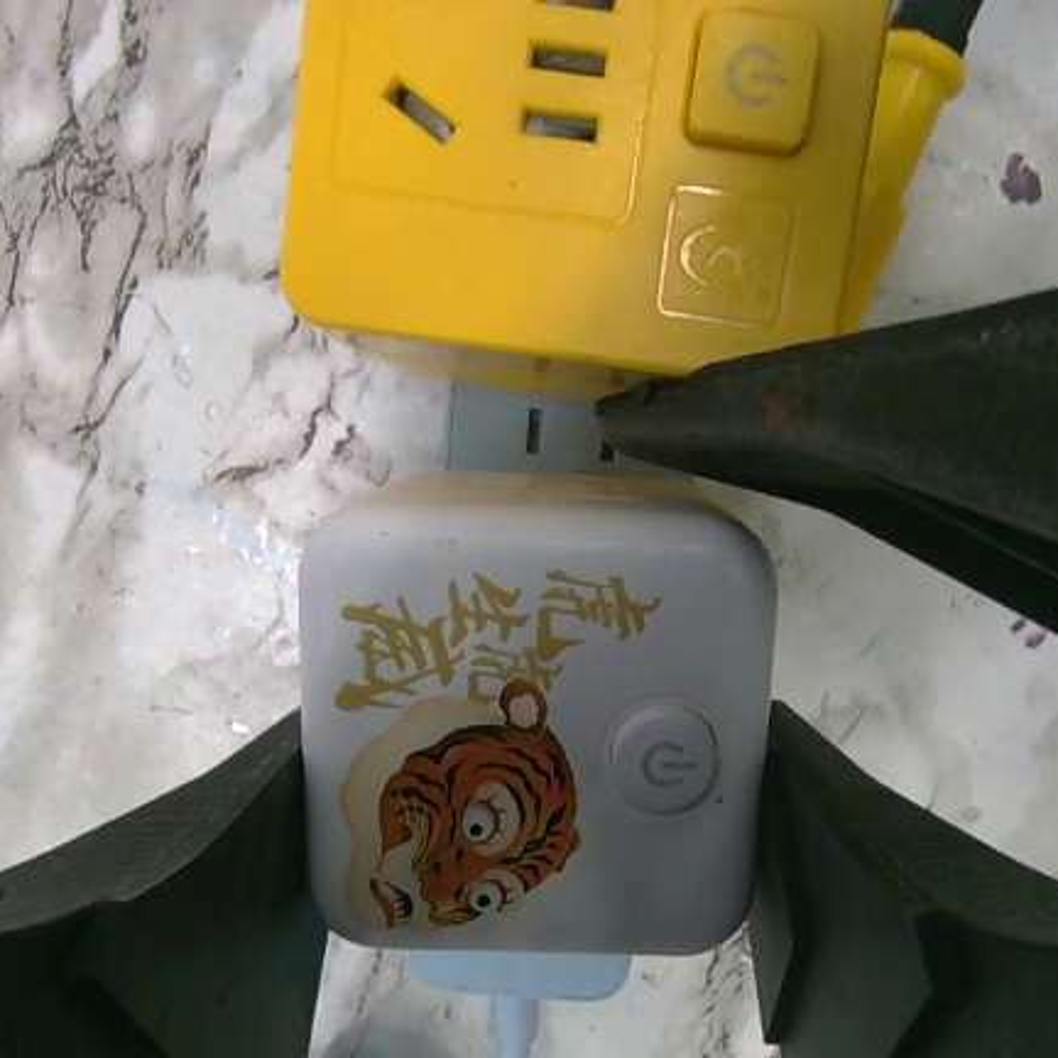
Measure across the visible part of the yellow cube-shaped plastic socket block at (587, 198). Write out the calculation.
Physical span ~ 5.8 cm
Endpoints: (290, 198), (858, 198)
Apparent span = 858 - 290 = 568 px
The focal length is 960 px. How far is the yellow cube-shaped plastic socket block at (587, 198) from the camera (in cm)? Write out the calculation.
Depth = focal length * physical span / apparent span = 960 * 5.8 / 568 = 9.8 cm
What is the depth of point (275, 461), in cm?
18.8
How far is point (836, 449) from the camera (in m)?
0.08
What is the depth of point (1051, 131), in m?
0.18
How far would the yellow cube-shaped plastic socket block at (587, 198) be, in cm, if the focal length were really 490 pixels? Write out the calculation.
Depth = focal length * physical span / apparent span = 490 * 5.8 / 568 = 5.0 cm
